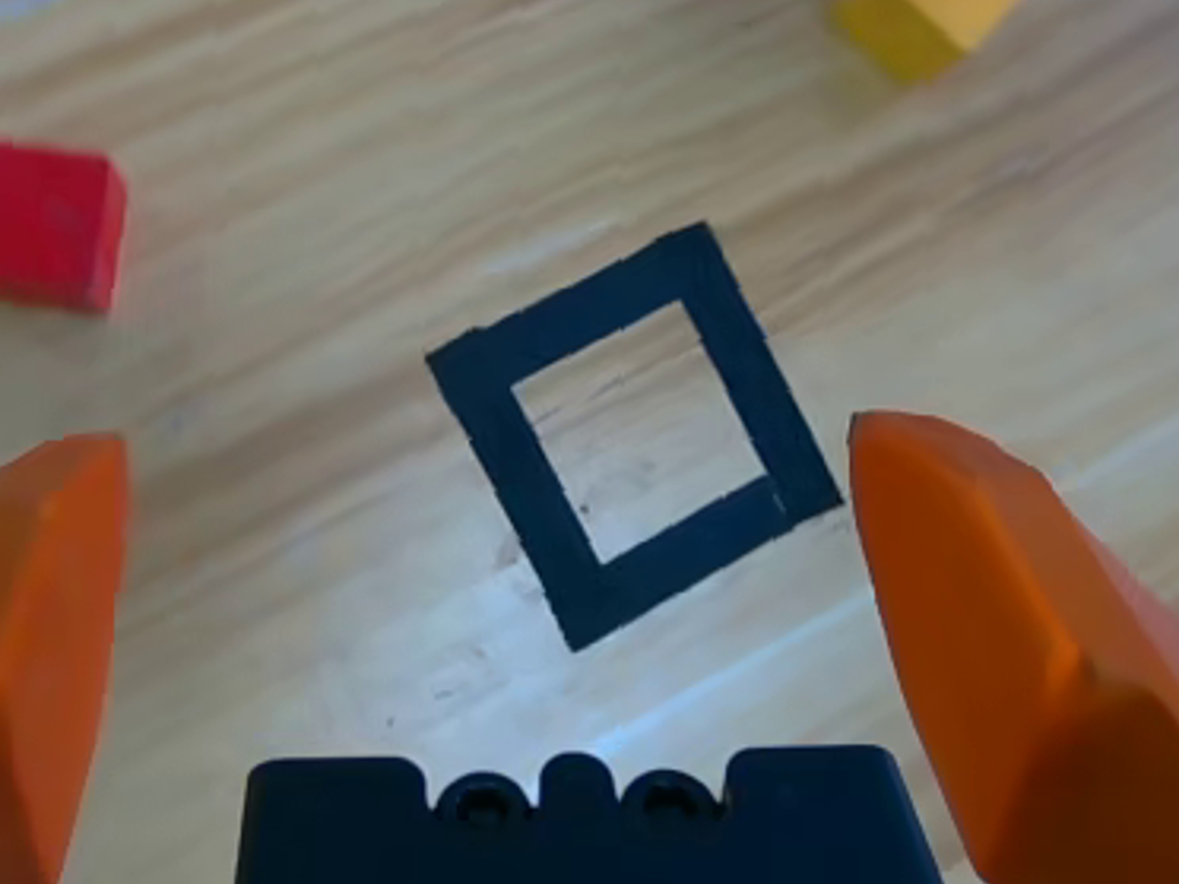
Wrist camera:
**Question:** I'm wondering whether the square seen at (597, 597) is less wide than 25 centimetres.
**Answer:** yes

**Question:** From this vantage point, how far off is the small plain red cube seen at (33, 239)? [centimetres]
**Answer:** 33.9 centimetres

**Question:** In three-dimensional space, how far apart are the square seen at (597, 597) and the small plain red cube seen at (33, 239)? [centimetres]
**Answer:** 19.9 centimetres

